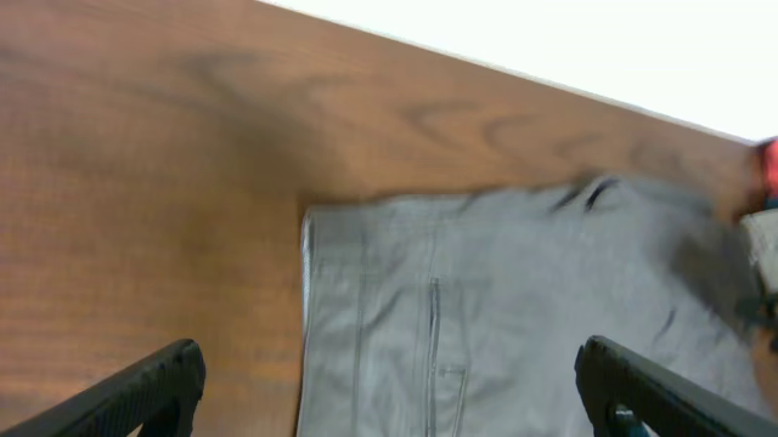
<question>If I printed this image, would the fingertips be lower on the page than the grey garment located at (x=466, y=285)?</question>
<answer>yes</answer>
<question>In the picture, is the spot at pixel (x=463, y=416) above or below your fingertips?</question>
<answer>below</answer>
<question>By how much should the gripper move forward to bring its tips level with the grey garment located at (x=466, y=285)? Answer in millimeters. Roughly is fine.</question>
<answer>224</answer>
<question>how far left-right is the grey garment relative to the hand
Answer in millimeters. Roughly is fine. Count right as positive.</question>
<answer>+67</answer>
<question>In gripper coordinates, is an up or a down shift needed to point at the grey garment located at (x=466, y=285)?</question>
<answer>down</answer>
